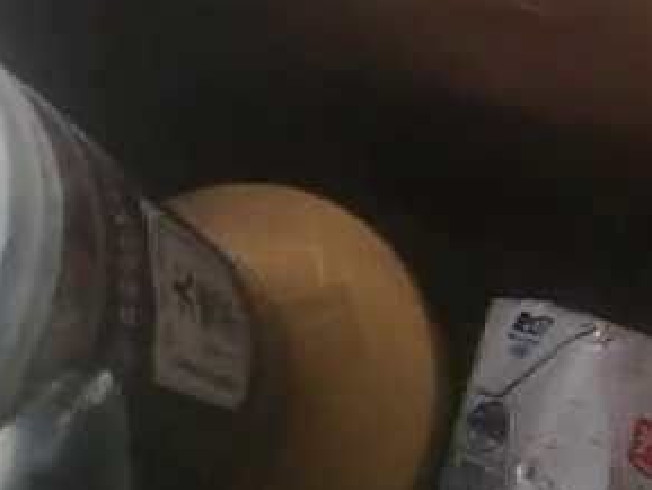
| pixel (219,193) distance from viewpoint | 24 cm |
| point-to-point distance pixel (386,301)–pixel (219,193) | 5 cm |
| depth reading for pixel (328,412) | 22 cm |
